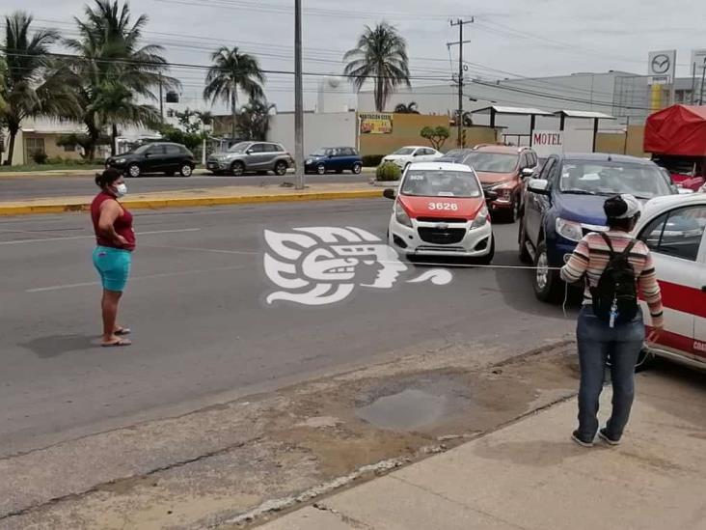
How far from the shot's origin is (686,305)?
6.36m

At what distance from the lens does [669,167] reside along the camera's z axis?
78.8 feet

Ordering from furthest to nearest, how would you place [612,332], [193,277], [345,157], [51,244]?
[345,157]
[51,244]
[193,277]
[612,332]

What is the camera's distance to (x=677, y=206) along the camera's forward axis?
6715 mm

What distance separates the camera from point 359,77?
66688mm

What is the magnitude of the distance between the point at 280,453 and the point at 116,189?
3.47m

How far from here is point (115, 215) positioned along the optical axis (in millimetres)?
7285

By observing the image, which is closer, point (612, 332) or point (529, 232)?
point (612, 332)

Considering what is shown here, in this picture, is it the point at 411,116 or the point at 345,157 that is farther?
the point at 411,116

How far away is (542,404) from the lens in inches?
244

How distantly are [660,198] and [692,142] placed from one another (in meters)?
17.4

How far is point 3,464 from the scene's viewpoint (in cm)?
478

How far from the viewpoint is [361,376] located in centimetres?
681

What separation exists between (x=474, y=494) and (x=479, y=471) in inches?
13.4

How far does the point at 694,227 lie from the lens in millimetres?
6531

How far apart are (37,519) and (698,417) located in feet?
14.9

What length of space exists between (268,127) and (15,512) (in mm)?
65299

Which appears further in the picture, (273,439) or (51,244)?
(51,244)

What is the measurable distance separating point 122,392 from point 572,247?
5.57m

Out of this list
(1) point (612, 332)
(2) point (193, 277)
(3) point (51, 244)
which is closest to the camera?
(1) point (612, 332)

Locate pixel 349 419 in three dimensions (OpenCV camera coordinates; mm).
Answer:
(-24, 1107, 5762)

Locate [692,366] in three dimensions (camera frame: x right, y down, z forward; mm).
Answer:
(2750, 821, 6516)

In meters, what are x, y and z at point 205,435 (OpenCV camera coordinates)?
(-0.98, 1.14, 5.36)
